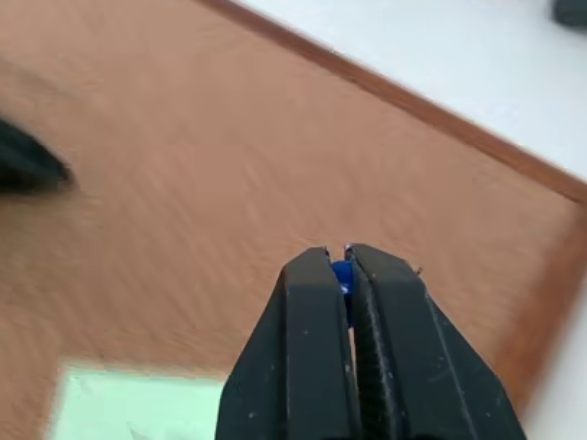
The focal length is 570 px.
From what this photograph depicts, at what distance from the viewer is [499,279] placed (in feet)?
0.750

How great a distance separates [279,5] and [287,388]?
38.3 cm

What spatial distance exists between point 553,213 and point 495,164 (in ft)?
0.125

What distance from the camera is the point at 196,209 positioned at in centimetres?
22.4

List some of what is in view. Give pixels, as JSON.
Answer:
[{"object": "blue pushpin", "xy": [340, 273]}]

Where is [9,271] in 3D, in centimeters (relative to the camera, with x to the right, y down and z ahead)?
(-9.5, 1.7, 18.7)

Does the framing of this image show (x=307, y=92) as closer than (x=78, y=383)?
No

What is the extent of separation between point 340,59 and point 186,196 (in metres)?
0.149

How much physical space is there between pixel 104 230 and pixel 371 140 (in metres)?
0.139

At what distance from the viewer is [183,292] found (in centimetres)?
19.5

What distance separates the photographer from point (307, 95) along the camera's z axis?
301 mm

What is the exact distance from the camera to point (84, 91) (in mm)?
265

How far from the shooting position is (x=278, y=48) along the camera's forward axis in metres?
0.333

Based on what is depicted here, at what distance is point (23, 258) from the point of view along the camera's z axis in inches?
7.55

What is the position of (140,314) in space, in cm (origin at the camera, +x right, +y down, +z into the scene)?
(-5.0, 3.1, 18.5)

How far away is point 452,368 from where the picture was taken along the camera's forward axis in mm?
68

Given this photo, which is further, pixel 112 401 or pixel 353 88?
pixel 353 88

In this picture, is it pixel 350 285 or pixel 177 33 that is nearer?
pixel 350 285
